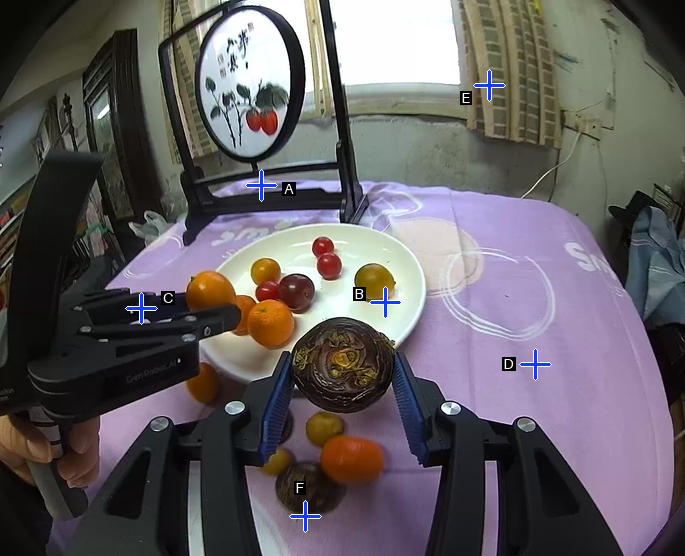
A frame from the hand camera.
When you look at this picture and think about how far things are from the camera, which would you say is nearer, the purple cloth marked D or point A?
The purple cloth marked D.

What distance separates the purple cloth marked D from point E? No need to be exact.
About 72 centimeters.

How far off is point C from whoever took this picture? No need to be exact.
About 14 centimeters.

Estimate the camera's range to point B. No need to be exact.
About 28 centimeters.

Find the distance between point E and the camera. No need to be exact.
About 47 centimeters.

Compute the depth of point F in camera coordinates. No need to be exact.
About 12 centimeters.

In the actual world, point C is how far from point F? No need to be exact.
About 17 centimeters.

